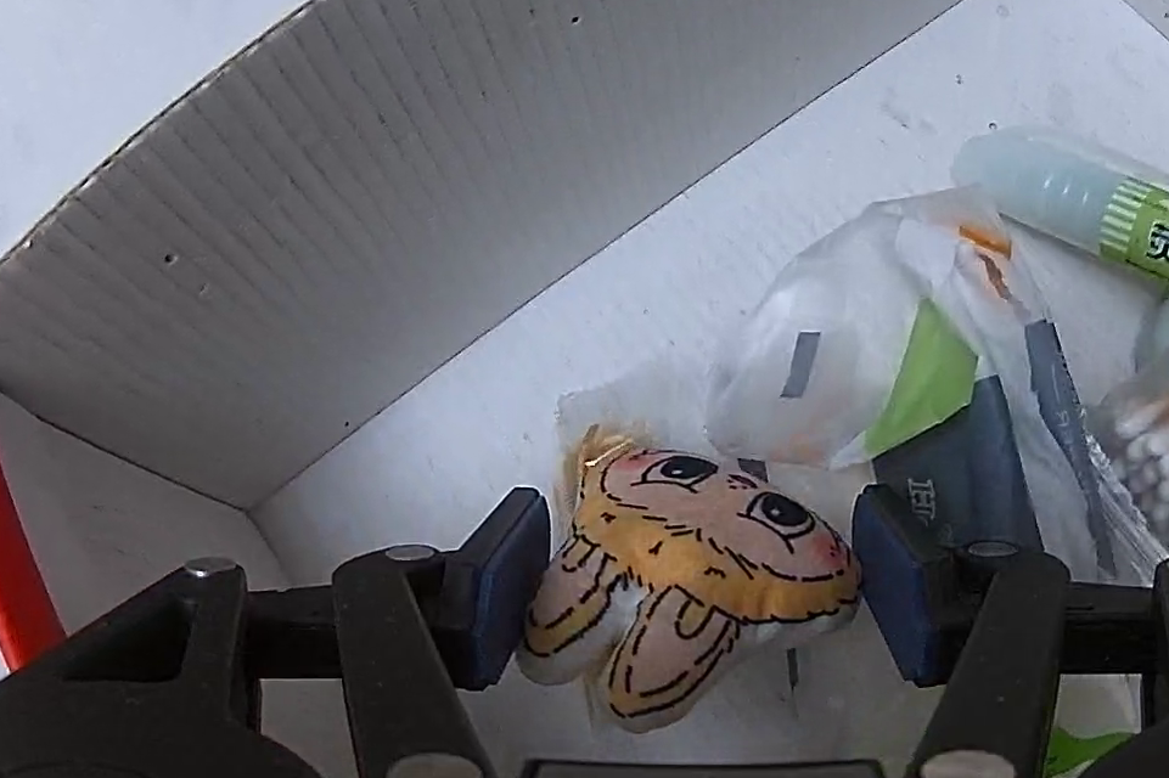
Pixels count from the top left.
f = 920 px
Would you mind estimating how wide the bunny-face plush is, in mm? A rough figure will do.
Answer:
40
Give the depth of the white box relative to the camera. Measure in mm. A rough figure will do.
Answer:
156
